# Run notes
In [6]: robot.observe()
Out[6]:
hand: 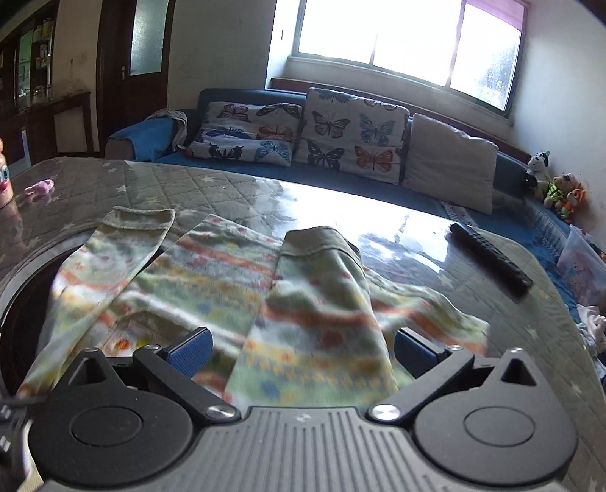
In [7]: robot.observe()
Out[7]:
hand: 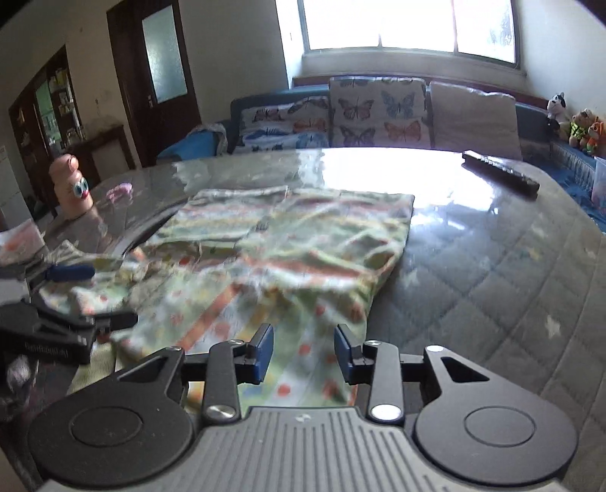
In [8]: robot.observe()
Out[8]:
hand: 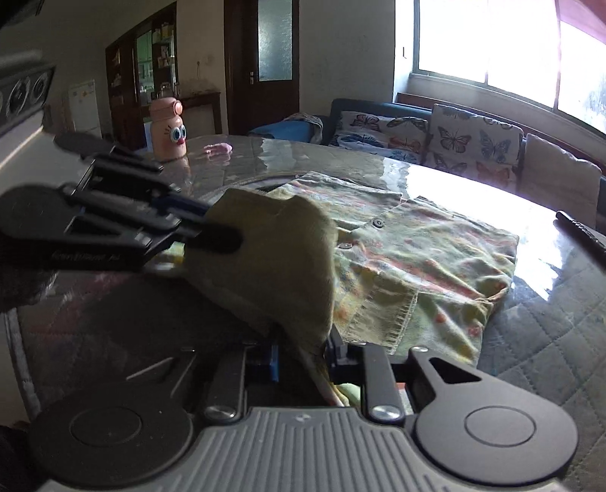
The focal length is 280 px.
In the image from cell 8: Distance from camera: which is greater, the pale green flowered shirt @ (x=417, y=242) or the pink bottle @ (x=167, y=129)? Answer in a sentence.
When the pale green flowered shirt @ (x=417, y=242) and the pink bottle @ (x=167, y=129) are compared by camera distance, the farther is the pink bottle.
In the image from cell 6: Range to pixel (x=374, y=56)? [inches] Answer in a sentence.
Along the camera's viewing axis, pixel (x=374, y=56) is 77.5 in out.
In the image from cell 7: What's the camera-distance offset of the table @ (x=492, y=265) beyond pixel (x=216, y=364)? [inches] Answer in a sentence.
Along the optical axis, the table @ (x=492, y=265) is offset behind pixel (x=216, y=364) by 6.4 in.
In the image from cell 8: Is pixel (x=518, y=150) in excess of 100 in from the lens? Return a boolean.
False
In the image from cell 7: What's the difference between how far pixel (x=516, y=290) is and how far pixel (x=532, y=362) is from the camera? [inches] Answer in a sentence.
Pixel (x=516, y=290) sits deeper in the scene than pixel (x=532, y=362), by 2.3 in.
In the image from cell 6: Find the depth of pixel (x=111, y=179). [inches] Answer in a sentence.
By my estimate, pixel (x=111, y=179) is 16.3 in from the camera.
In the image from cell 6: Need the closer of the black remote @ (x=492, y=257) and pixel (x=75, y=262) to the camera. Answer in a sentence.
Between the black remote @ (x=492, y=257) and pixel (x=75, y=262), the one closer to the camera is pixel (x=75, y=262).
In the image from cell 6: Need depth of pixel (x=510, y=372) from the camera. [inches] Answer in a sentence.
From the lens, pixel (x=510, y=372) is about 2.7 in away.
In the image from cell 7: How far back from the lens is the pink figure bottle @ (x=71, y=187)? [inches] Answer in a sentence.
The distance between the lens and the pink figure bottle @ (x=71, y=187) is 18.7 in.
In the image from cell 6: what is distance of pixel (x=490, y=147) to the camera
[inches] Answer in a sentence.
Along the camera's viewing axis, pixel (x=490, y=147) is 54.5 in out.
